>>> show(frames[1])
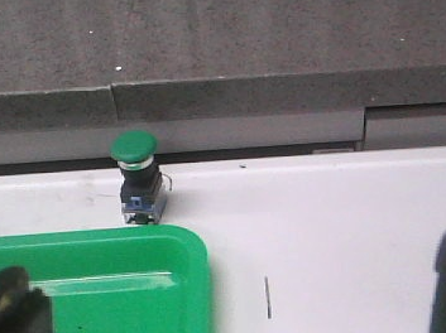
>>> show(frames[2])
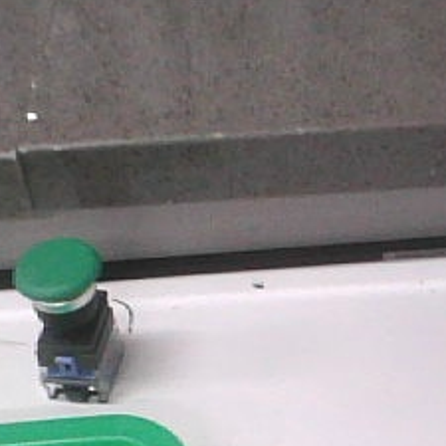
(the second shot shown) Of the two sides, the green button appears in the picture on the left.
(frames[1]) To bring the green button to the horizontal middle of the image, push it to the right.
